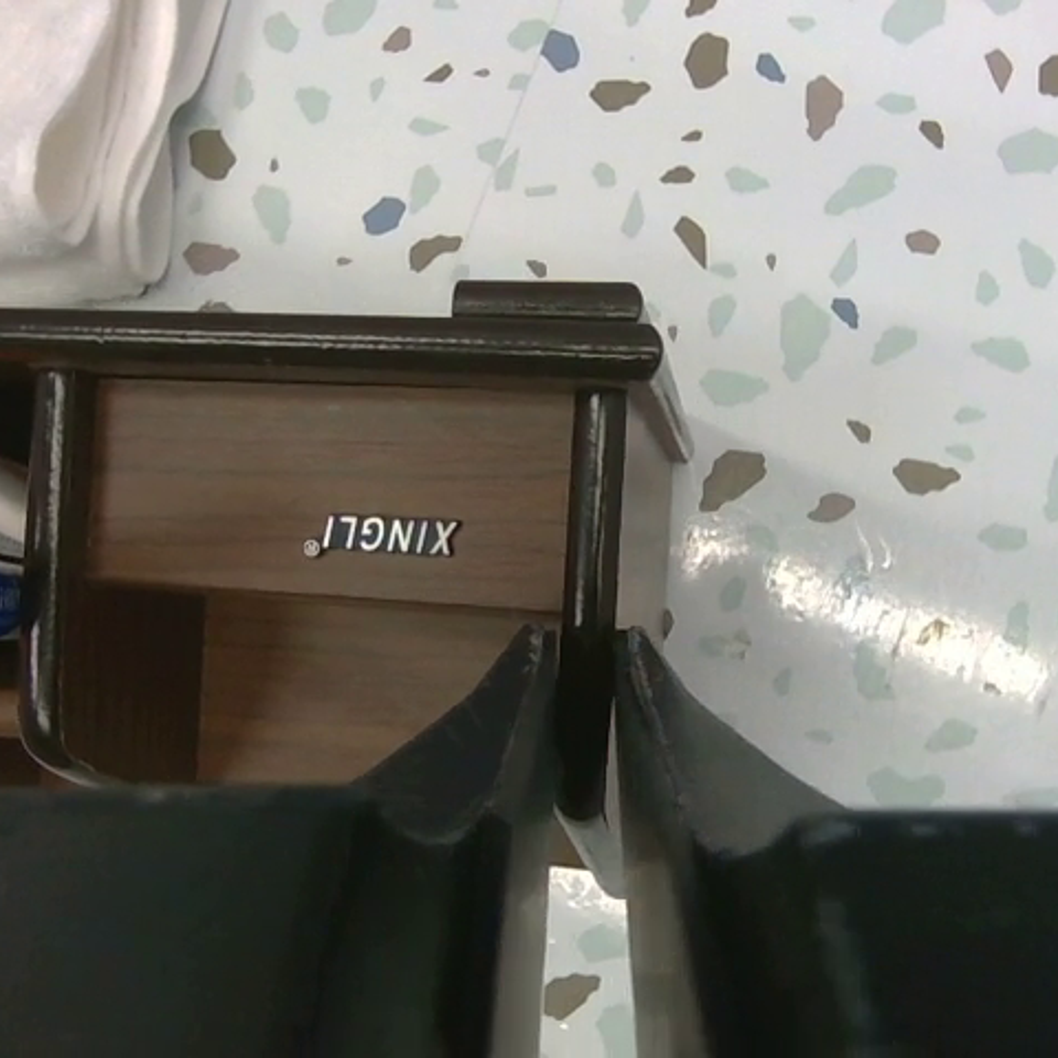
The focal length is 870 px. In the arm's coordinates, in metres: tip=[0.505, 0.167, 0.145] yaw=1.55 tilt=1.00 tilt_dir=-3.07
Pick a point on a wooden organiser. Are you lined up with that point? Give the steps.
Wooden organiser: pixel (206, 651)
Going straight down, the gripper lands at: (584, 646)
Offset right in the picture ≈ -0.095 m
Offset up in the picture ≈ -0.001 m
Picture right, in the arm's axes = (cos(yaw), sin(yaw)) = (cos(1.55), sin(1.55)) = (0.021, 1.000)
Picture up, in the arm's axes = (-sin(yaw), cos(yaw)) = (-1.000, 0.021)
Move = offset right × picture right + offset up × picture up = -0.095 × (0.021, 1.000) + (-0.001) × (-1.000, 0.021) = (-0.001, -0.095) m
Target = tip + move = (0.505, 0.167) + (-0.001, -0.095) = (0.504, 0.072) m
Distance to move = √((-0.001)² + (-0.095)²) = 0.095 m
Lined up (within 0.02 m)? 0.095 ≥ 0.02, so no
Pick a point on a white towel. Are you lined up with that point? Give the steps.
White towel: pixel (18, 111)
Going straight down, the gripper lands at: (584, 646)
Offset right in the picture ≈ -0.196 m
Offset up in the picture ≈ 0.168 m
Picture right, in the arm's axes = (cos(yaw), sin(yaw)) = (cos(1.55), sin(1.55)) = (0.021, 1.000)
Picture up, in the arm's axes = (-sin(yaw), cos(yaw)) = (-1.000, 0.021)
Move = offset right × picture right + offset up × picture up = -0.196 × (0.021, 1.000) + 0.168 × (-1.000, 0.021) = (-0.172, -0.192) m
Target = tip + move = (0.505, 0.167) + (-0.172, -0.192) = (0.333, -0.025) m
Distance to move = √((-0.172)² + (-0.192)²) = 0.258 m
Lined up (within 0.02 m)? 0.258 ≥ 0.02, so no
